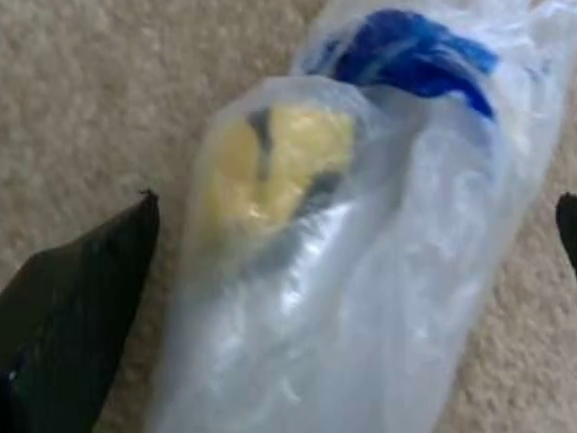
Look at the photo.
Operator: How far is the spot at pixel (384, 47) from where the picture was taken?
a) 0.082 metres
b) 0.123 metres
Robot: b
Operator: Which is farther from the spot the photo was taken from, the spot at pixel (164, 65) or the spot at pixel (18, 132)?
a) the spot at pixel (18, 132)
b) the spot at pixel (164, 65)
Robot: b
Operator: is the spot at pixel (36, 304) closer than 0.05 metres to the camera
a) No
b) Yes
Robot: a
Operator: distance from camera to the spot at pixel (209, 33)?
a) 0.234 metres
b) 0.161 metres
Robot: b
